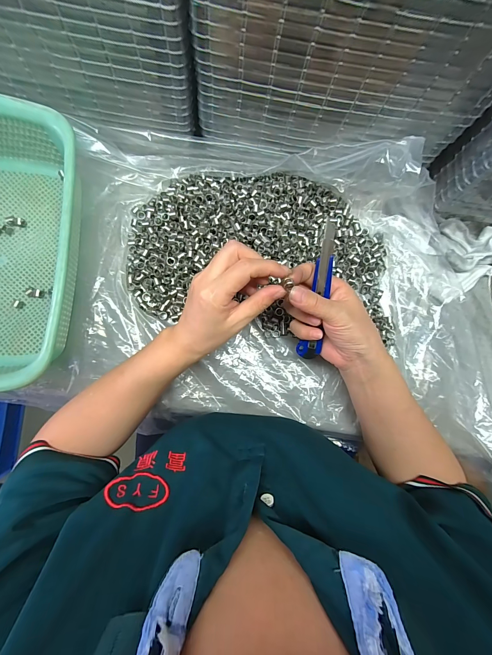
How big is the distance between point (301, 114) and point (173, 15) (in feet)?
0.45

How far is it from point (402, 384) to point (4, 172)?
1.747ft

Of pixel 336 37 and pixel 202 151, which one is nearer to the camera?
pixel 336 37

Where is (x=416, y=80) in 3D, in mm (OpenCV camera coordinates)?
(150, -218, 245)

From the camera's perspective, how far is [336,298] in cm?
27.3

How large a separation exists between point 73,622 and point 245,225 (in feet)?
1.17

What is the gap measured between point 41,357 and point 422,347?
430mm

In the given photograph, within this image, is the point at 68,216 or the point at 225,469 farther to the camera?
the point at 68,216

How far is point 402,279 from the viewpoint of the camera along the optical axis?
0.37 m

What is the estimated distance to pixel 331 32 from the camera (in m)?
0.22

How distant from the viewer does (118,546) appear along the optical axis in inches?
7.21

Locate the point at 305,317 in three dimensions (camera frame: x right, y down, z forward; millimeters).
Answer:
(60, -10, 277)

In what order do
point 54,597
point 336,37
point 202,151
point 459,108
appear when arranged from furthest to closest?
point 202,151 > point 459,108 > point 336,37 > point 54,597

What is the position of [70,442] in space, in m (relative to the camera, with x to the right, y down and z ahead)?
(-0.178, 0.117, 0.283)

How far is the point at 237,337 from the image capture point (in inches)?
14.13

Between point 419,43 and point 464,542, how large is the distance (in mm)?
381

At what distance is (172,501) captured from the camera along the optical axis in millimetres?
218

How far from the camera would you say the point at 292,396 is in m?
0.35

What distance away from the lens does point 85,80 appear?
27.6cm

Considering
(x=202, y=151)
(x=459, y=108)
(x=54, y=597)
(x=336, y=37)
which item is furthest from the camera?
(x=202, y=151)

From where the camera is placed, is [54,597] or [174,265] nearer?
[54,597]

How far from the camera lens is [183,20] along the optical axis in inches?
8.83

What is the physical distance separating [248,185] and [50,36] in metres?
0.22
